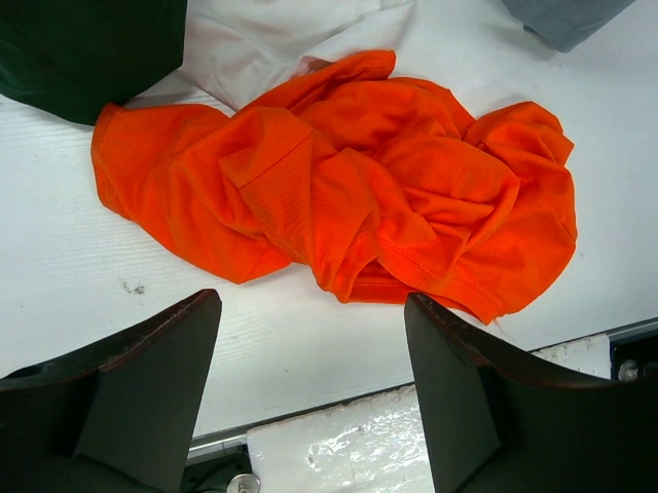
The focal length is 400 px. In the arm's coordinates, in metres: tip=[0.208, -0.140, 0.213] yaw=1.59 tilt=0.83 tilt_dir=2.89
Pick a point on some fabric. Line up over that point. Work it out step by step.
Fabric: pixel (74, 55)
Going straight down, the gripper lands at: (259, 257)
Offset right in the image ≈ -0.111 m
Offset up in the image ≈ 0.125 m
Image right, in the arm's axes = (cos(yaw), sin(yaw)) = (cos(1.59), sin(1.59)) = (-0.019, 1.000)
Image up, in the arm's axes = (-sin(yaw), cos(yaw)) = (-1.000, -0.019)
Move = offset right · image right + offset up · image up = -0.111 · (-0.019, 1.000) + 0.125 · (-1.000, -0.019) = (-0.123, -0.113) m
Target = tip + move = (0.208, -0.140) + (-0.123, -0.113) = (0.085, -0.253) m
Length of the move = √((-0.123)² + (-0.113)²) = 0.167 m
Lined up before moving (within 0.02 m)? 0.167 ≥ 0.02, so no
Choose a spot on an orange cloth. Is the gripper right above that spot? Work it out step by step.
Orange cloth: pixel (355, 174)
Going straight down, the gripper lands at: (259, 257)
Offset right in the image ≈ 0.060 m
Offset up in the image ≈ 0.060 m
Image right, in the arm's axes = (cos(yaw), sin(yaw)) = (cos(1.59), sin(1.59)) = (-0.019, 1.000)
Image up, in the arm's axes = (-sin(yaw), cos(yaw)) = (-1.000, -0.019)
Move = offset right · image right + offset up · image up = 0.060 · (-0.019, 1.000) + 0.060 · (-1.000, -0.019) = (-0.061, 0.059) m
Target = tip + move = (0.208, -0.140) + (-0.061, 0.059) = (0.147, -0.081) m
Length of the move = √((-0.061)² + 0.059²) = 0.085 m
Lined up (within 0.02 m)? 0.085 ≥ 0.02, so no
